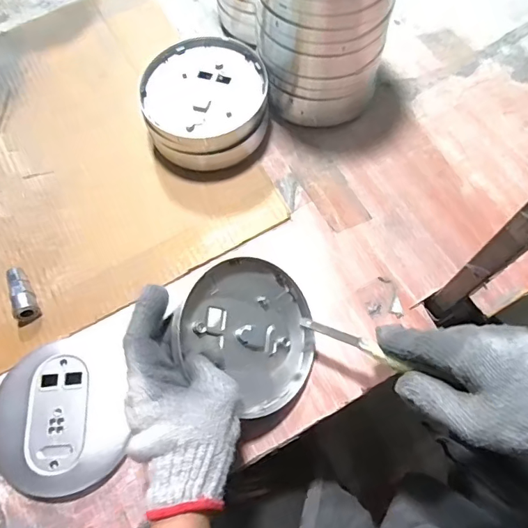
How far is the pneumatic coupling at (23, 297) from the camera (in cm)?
46.6
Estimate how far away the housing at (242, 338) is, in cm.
40.6
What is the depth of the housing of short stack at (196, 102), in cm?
49.3
